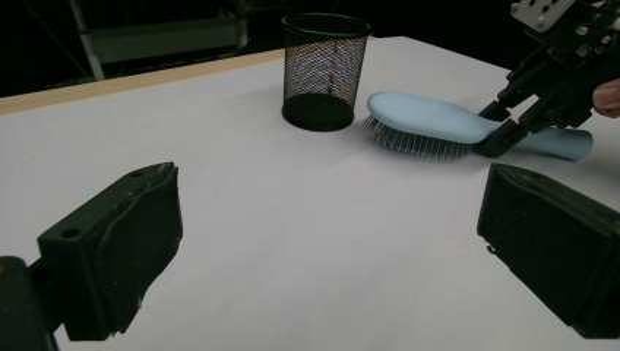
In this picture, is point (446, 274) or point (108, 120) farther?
point (108, 120)

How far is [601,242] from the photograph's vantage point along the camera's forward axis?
2.48 inches

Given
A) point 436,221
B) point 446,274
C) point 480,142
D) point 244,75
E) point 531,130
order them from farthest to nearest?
point 244,75 > point 480,142 > point 531,130 > point 436,221 > point 446,274

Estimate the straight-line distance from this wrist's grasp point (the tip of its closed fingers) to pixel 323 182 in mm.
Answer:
162

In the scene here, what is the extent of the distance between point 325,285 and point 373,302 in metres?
0.03

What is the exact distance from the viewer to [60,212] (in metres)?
0.22

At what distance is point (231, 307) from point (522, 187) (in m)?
0.16

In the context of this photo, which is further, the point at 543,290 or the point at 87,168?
the point at 87,168

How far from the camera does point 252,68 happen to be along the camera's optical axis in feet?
1.53

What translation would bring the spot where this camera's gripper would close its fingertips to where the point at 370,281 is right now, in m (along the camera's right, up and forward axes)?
(0.029, -0.065, 0.088)

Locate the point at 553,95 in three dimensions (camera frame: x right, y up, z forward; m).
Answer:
(0.207, 0.068, 0.267)

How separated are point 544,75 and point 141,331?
378 mm

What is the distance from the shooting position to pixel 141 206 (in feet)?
0.23

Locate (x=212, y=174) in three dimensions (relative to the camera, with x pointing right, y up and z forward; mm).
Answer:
(-82, 1, 270)

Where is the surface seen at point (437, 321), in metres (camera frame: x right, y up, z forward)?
(0.074, -0.084, 0.182)

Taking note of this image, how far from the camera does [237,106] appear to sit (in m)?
0.37

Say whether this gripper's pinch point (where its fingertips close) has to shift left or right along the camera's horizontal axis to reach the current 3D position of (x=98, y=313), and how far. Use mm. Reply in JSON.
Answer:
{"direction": "left", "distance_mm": 49}

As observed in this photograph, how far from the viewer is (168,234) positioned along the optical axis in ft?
0.27

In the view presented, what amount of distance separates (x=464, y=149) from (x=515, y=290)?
16.5 cm

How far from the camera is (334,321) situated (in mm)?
178

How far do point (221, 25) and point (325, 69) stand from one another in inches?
63.67

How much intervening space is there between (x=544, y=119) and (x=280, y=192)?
23.7cm

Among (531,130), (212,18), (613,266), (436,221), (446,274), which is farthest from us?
(212,18)

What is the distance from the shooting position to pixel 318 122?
0.33 metres

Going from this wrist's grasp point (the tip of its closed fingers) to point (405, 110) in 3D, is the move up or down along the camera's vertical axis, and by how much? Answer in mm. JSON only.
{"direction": "up", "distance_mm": 65}

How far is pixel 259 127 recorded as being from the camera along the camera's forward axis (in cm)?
33.5
